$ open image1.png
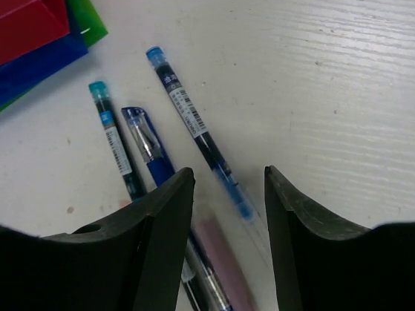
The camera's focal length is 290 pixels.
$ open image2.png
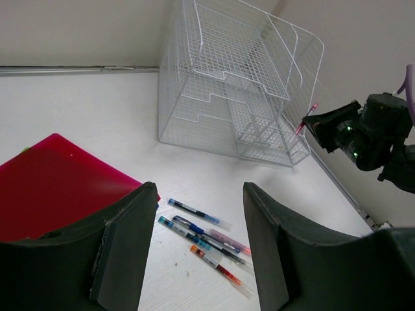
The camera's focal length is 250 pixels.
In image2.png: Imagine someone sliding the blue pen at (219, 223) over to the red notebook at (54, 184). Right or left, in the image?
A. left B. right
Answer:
A
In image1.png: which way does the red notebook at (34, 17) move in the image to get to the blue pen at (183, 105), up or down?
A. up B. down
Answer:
B
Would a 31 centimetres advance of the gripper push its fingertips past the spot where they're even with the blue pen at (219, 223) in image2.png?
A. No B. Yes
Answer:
B
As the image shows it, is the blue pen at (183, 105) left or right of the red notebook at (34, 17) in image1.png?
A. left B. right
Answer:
B
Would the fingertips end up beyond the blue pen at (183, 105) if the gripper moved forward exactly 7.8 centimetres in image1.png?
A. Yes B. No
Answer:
A
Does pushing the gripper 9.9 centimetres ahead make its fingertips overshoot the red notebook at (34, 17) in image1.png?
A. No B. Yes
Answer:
B
